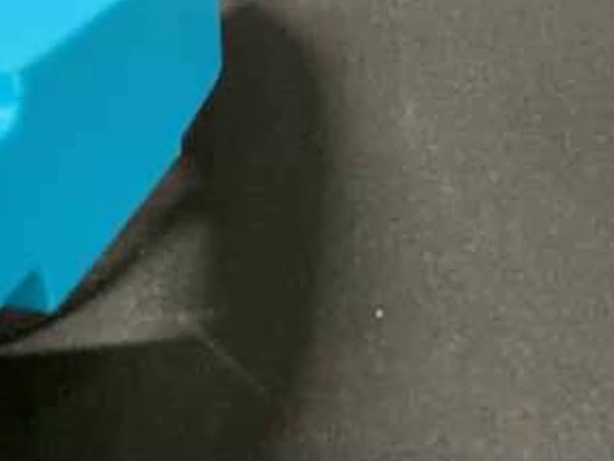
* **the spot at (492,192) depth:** 16.8 cm
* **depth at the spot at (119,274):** 17.5 cm
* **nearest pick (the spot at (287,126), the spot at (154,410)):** the spot at (154,410)
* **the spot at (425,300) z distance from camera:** 15.9 cm
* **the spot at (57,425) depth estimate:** 16.1 cm
